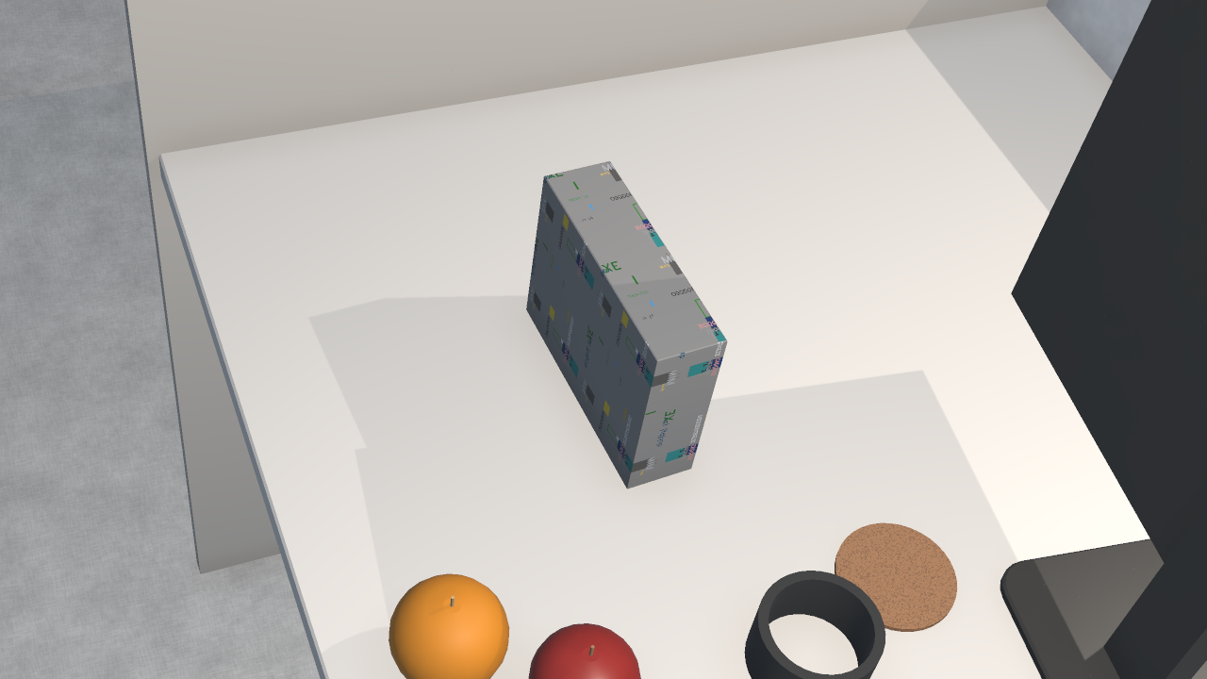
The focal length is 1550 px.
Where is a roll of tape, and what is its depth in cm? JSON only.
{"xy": [825, 605], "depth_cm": 113.8}
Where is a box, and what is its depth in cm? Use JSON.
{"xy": [622, 323], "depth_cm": 112.9}
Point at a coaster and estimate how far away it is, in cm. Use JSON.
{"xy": [900, 574], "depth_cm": 118.1}
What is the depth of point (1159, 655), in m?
1.09
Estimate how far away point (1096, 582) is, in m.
1.19
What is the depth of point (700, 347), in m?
1.10
